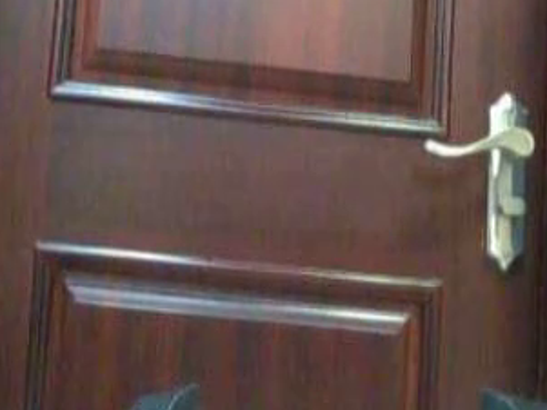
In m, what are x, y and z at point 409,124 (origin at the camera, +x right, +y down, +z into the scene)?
(0.156, -0.069, 0.657)

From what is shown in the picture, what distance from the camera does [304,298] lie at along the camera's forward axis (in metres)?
0.650

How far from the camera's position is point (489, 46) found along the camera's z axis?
2.165 feet

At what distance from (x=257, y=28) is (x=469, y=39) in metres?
0.244

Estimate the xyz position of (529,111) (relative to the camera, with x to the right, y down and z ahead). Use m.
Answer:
(0.295, -0.081, 0.652)

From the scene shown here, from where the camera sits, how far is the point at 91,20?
0.673 meters

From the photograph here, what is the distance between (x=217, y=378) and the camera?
0.648 m

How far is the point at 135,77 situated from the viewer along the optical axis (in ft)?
2.193

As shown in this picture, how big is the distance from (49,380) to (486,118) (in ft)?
1.745

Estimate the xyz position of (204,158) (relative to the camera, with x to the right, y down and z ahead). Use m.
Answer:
(-0.075, -0.039, 0.661)

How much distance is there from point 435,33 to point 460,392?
307 mm

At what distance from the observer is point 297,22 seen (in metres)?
0.668

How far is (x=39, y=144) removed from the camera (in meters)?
0.666

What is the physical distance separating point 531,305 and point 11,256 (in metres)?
0.576

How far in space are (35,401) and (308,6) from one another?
44.5cm

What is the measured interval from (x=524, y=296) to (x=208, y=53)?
411mm

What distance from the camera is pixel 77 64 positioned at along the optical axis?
26.39 inches

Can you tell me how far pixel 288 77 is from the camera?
2.181 ft
